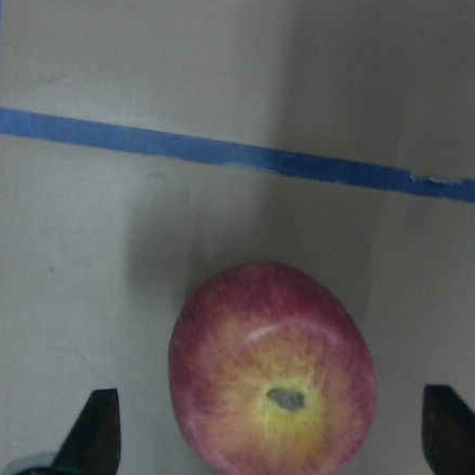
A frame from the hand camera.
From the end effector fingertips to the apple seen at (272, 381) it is 6 millimetres.
